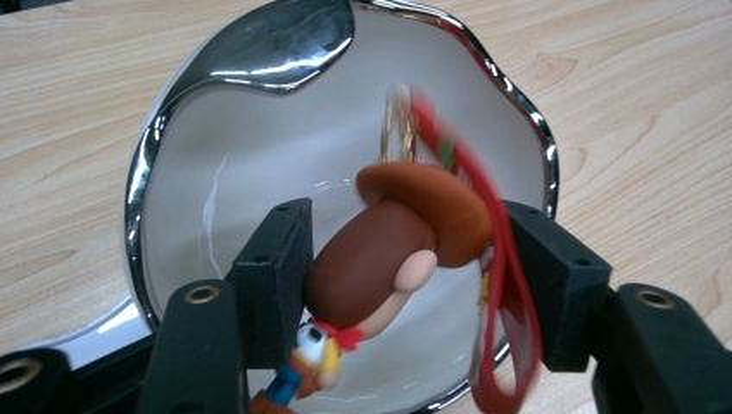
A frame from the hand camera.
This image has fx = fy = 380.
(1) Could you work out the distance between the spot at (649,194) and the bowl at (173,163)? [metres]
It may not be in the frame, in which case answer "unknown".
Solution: Approximately 0.255 m
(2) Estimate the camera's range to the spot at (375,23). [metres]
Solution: Approximately 0.121 m
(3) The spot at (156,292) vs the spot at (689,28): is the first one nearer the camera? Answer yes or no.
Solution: Yes
